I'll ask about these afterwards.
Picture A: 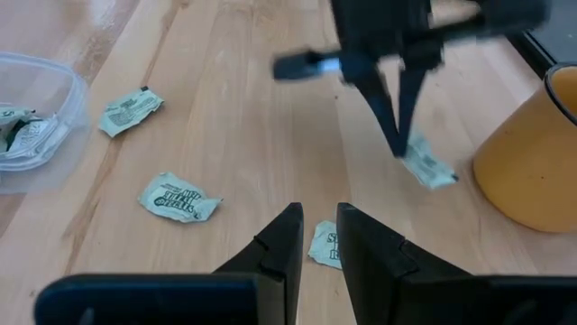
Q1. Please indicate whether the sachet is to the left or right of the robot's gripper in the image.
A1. Right

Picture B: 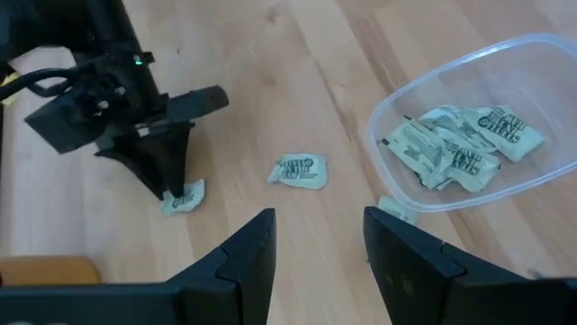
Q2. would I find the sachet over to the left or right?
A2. Left

